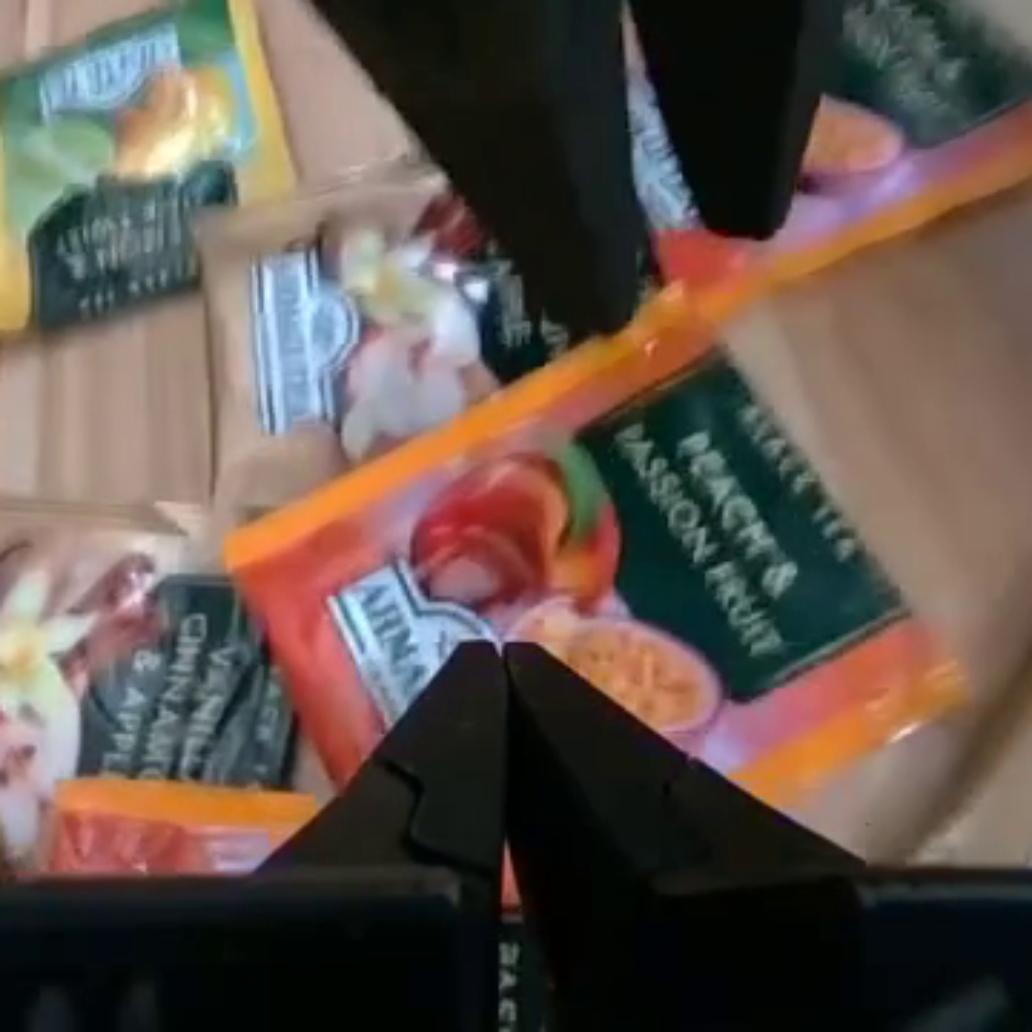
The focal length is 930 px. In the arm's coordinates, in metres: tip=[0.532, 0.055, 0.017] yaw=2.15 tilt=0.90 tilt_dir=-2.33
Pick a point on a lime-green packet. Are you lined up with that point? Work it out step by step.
Lime-green packet: at (130, 124)
Going straight down, the gripper lands at: (533, 708)
Offset right in the image ≈ -0.074 m
Offset up in the image ≈ 0.122 m
Image right, in the arm's axes = (cos(yaw), sin(yaw)) = (cos(2.15), sin(2.15)) = (-0.547, 0.837)
Image up, in the arm's axes = (-sin(yaw), cos(yaw)) = (-0.837, -0.547)
Move = offset right × image right + offset up × image up = -0.074 × (-0.547, 0.837) + 0.122 × (-0.837, -0.547) = (-0.062, -0.129) m
Goal = tip + move = (0.532, 0.055) + (-0.062, -0.129) = (0.470, -0.074) m
Distance to move = √((-0.062)² + (-0.129)²) = 0.143 m
Lined up (within 0.02 m)? 0.143 ≥ 0.02, so no
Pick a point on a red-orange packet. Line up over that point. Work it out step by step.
Red-orange packet: at (609, 526)
Going straight down, the gripper lands at: (533, 708)
Offset right in the image ≈ 0.013 m
Offset up in the image ≈ 0.023 m
Image right, in the arm's axes = (cos(yaw), sin(yaw)) = (cos(2.15), sin(2.15)) = (-0.547, 0.837)
Image up, in the arm's axes = (-sin(yaw), cos(yaw)) = (-0.837, -0.547)
Move = offset right × image right + offset up × image up = 0.013 × (-0.547, 0.837) + 0.023 × (-0.837, -0.547) = (-0.026, -0.002) m
Goal = tip + move = (0.532, 0.055) + (-0.026, -0.002) = (0.506, 0.053) m
Distance to move = √((-0.026)² + (-0.002)²) = 0.026 m
Lined up before the move (within 0.02 m)? 0.026 ≥ 0.02, so no
